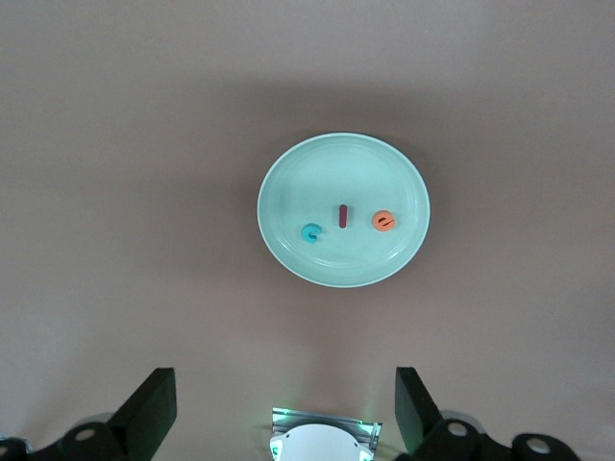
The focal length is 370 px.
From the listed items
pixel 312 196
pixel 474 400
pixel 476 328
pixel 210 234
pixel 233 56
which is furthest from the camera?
pixel 474 400

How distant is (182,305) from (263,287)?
133 mm

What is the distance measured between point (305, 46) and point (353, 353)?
426 mm

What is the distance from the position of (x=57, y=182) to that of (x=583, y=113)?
0.609 metres

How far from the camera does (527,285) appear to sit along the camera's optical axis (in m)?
0.481

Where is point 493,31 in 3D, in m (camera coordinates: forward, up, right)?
(0.346, 0.191, 0.172)

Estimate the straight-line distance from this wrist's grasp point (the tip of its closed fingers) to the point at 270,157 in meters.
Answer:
0.305

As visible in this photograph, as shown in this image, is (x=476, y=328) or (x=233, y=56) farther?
(x=476, y=328)

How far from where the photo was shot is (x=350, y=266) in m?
0.477

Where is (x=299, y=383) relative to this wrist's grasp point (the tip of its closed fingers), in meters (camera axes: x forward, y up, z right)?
(0.447, -0.183, -0.008)

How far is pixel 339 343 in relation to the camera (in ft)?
1.836

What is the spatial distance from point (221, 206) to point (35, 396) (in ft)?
1.901

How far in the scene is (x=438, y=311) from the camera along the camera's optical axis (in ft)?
1.686

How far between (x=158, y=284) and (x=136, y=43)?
0.314m

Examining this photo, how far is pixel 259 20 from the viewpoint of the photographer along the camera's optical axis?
1.181ft

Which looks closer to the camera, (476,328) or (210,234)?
(210,234)

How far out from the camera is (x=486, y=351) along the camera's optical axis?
54.1cm

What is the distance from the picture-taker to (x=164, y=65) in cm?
38.8

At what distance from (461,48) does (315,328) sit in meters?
0.398

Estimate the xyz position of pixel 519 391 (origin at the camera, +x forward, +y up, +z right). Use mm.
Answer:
(575, -244, 326)

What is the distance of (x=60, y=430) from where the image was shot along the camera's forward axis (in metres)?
0.748

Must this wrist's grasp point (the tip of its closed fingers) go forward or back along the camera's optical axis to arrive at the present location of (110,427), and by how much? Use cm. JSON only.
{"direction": "back", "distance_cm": 5.4}

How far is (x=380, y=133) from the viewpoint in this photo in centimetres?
40.3

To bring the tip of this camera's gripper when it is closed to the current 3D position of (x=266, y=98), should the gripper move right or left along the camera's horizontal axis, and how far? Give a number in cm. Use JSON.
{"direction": "left", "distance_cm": 3.6}

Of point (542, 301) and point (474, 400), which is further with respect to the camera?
point (474, 400)

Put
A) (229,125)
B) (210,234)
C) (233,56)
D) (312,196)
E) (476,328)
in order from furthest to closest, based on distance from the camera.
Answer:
(476,328) → (210,234) → (312,196) → (229,125) → (233,56)

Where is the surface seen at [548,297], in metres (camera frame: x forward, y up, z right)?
(0.486, -0.082, 0.313)
